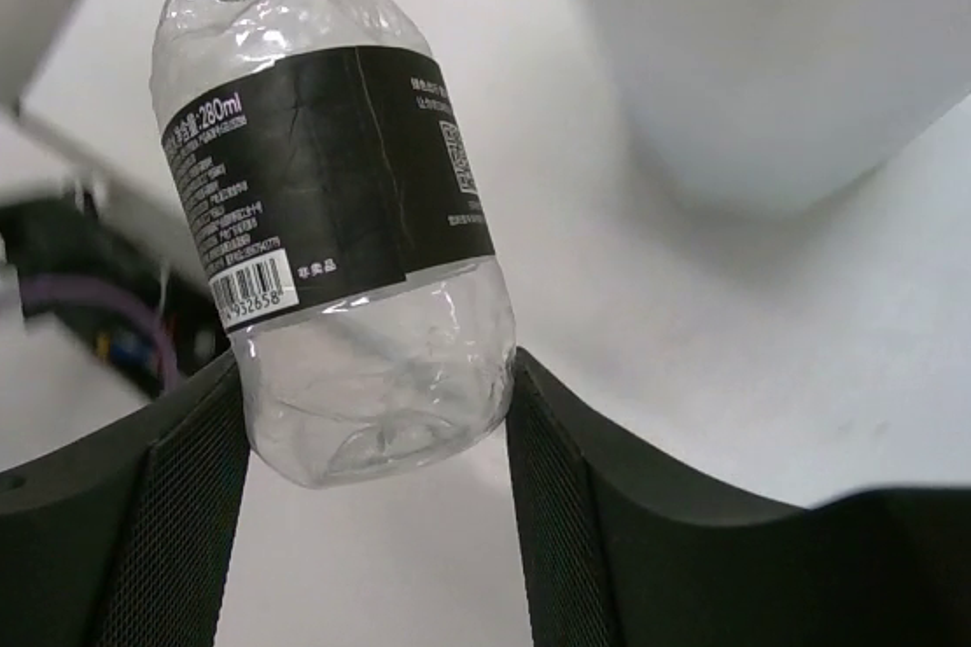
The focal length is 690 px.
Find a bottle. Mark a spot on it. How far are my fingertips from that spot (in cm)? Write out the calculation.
Where the fingertips would meet: pixel (382, 365), depth ≈ 14.9 cm
Bottle: pixel (315, 154), depth ≈ 11.3 cm
Ahead = object depth − fingertip depth = 11.3 − 14.9 = -3.6 cm
Right of the fingertips ≈ -0.9 cm
Down from the fingertips ≈ -3.9 cm
Distance = √(ahead² + right² + down²) = √((-3.6)² + (-0.9)² + (-3.9)²) = 5.4 cm
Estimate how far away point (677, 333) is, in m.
0.427
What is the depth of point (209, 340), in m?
0.539
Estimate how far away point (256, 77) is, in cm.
11.5
